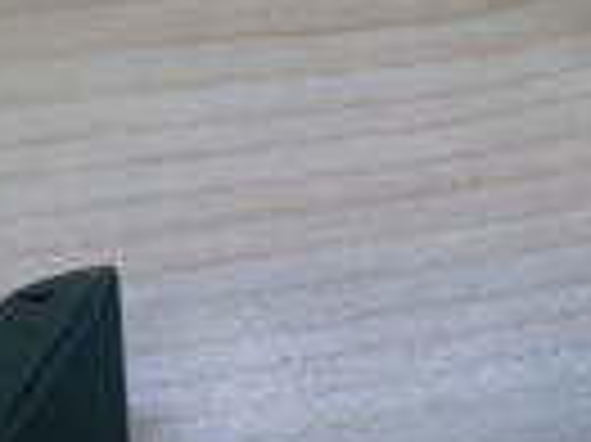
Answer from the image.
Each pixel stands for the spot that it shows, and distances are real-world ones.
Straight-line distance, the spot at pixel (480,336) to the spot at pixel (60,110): 6 cm.
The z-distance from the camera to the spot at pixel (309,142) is 13 cm.
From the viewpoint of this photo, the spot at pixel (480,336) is 12 cm away.
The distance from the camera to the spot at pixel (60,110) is 13 cm.
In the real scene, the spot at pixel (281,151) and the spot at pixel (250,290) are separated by 2 cm, point to point.
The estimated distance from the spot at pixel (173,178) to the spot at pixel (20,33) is 3 cm.
